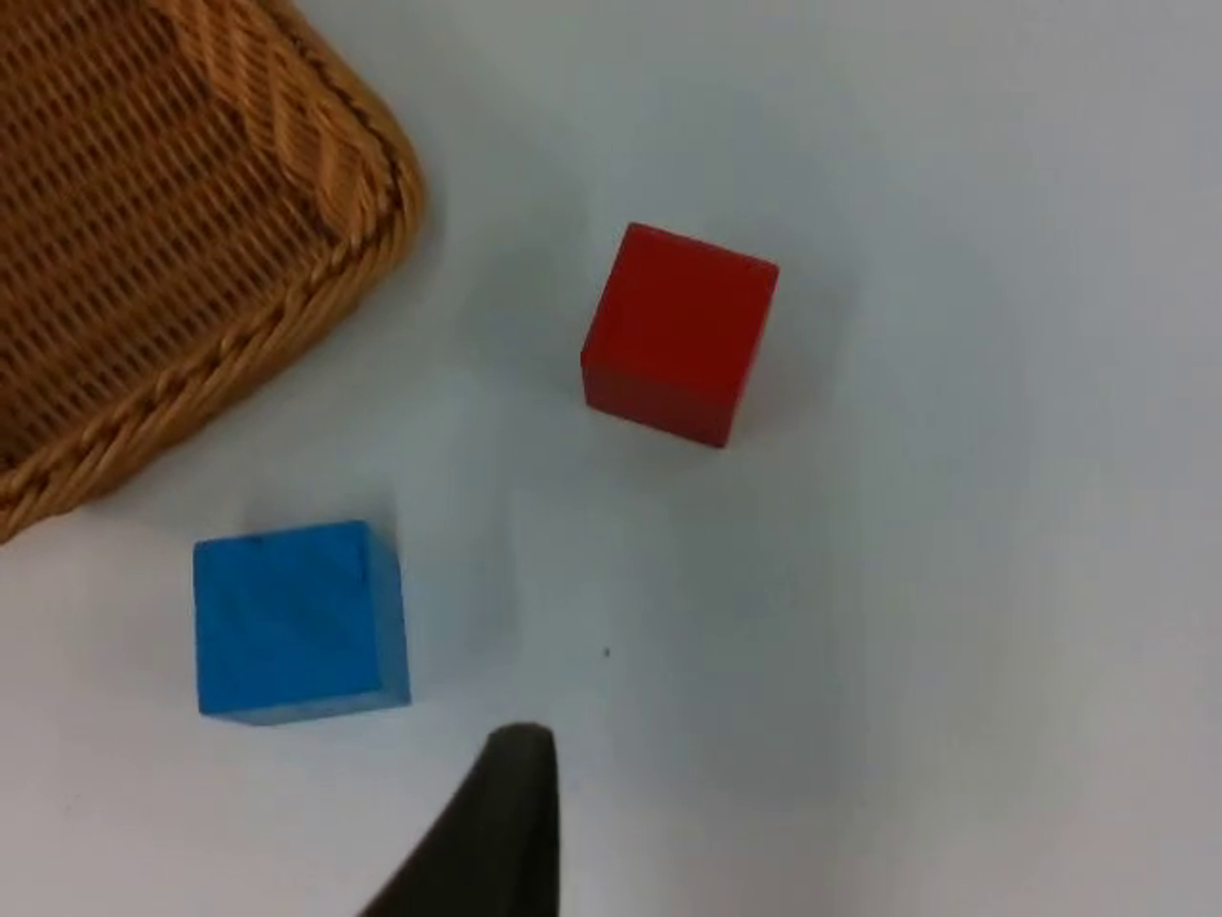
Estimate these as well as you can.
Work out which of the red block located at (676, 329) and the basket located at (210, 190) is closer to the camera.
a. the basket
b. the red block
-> b.
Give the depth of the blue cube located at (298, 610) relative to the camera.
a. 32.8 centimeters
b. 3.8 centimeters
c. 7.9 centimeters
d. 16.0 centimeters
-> a.
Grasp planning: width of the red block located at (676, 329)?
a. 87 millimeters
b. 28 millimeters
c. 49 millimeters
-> c.
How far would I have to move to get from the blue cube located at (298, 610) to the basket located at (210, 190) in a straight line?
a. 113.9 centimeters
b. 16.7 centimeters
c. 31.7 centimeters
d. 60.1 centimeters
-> b.
